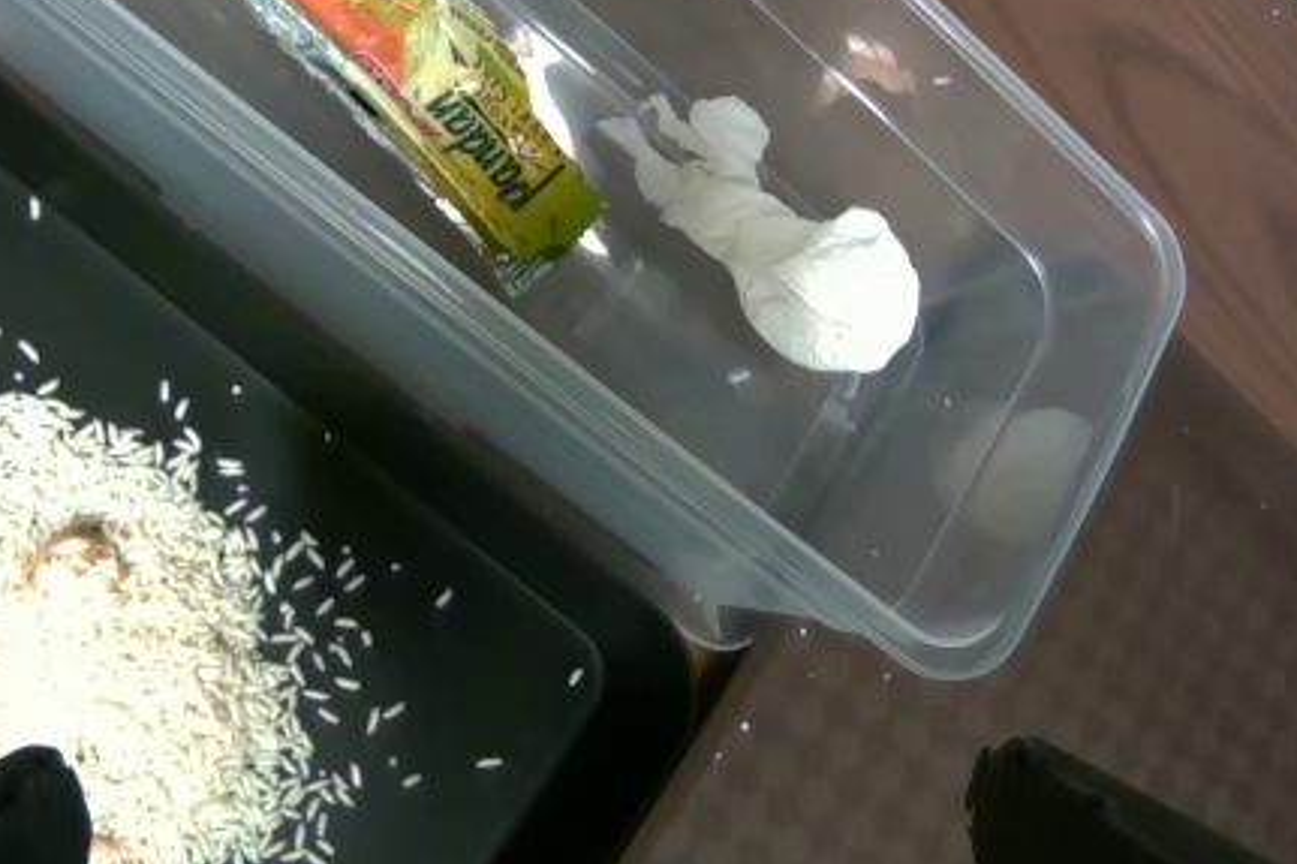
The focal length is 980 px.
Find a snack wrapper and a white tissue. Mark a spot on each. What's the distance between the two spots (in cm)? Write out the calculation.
Snack wrapper: pixel (356, 7), depth ≈ 27.3 cm
White tissue: pixel (826, 272), depth ≈ 27.6 cm
Offset in the image plane ≈ 15.2 cm
Depth offset = 27.6 - 27.3 = 0.3 cm
Distance = √(offset in the image plane² + depth offset²) = √(15.2² + 0.3²) = 15.2 cm
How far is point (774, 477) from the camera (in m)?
0.311
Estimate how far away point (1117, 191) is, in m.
0.238
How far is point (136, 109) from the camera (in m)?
0.207
